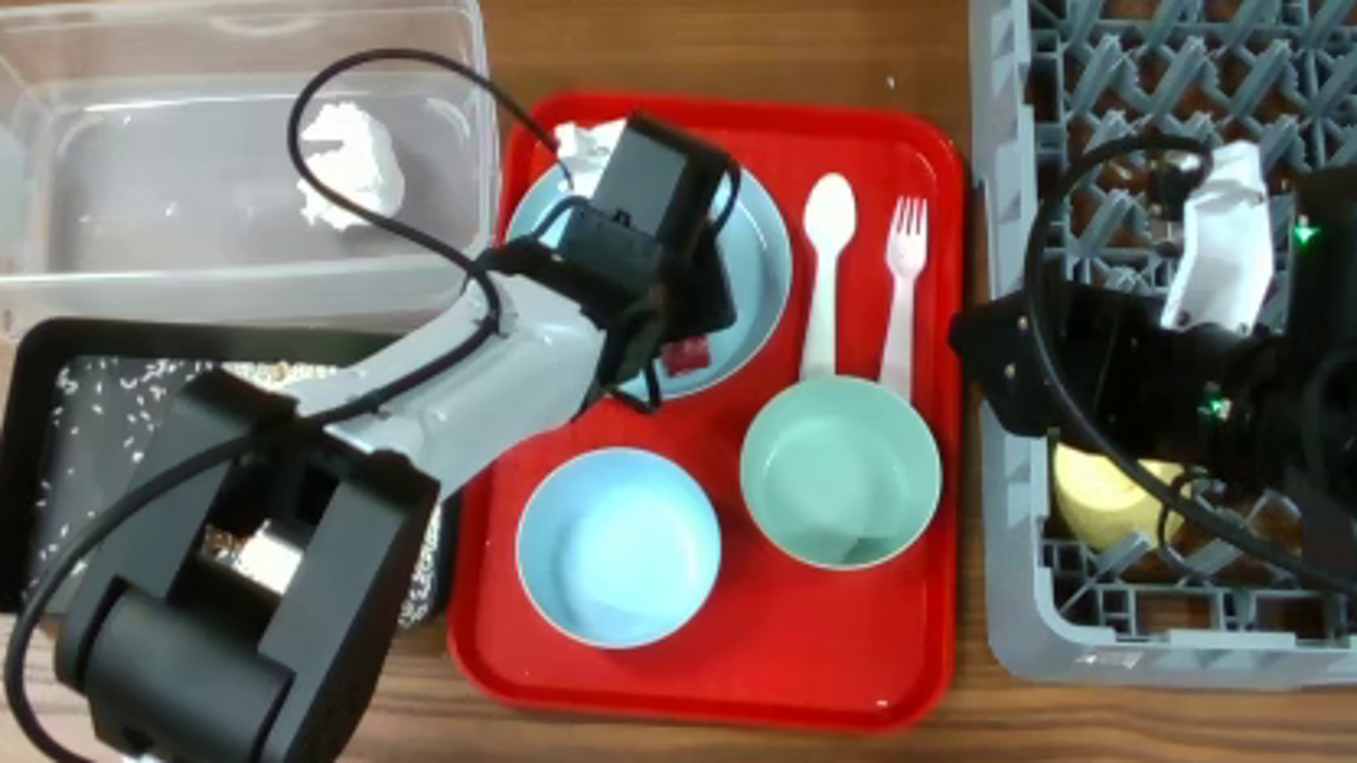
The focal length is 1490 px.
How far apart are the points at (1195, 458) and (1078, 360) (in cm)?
6.1
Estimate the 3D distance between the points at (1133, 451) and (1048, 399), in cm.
4.1
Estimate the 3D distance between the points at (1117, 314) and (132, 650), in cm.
38.5
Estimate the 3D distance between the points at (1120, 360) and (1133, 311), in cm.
2.0
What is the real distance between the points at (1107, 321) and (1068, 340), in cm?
1.9
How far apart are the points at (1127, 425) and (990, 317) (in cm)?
7.8
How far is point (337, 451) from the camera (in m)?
0.502
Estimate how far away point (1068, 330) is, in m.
0.603
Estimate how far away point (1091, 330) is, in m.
0.598
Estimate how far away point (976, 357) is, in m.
0.654
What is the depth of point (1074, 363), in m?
0.611
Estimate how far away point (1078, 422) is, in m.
0.600
